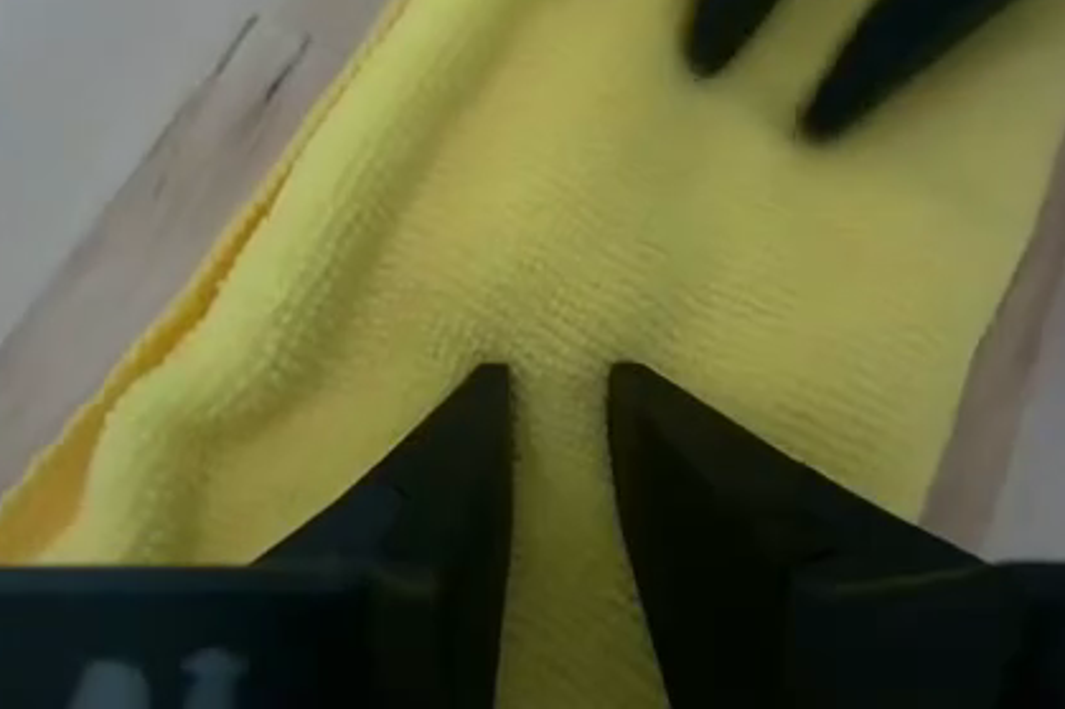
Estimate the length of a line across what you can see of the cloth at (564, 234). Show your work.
True span ~ 9.5 cm
Opposite edges: (352, 66), (915, 513)
Span in pixels = sqrt((915 - 352)**2 + (513 - 66)**2) = 719 px
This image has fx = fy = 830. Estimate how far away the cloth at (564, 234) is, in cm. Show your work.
Distance = focal length * true span / span in pixels = 830 * 9.5 / 719 = 11.0 cm
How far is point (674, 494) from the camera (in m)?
0.079
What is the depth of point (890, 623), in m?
0.045
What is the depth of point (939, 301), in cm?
11.2
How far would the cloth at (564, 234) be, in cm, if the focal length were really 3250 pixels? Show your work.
Distance = focal length * true span / span in pixels = 3250 * 9.5 / 719 = 42.9 cm
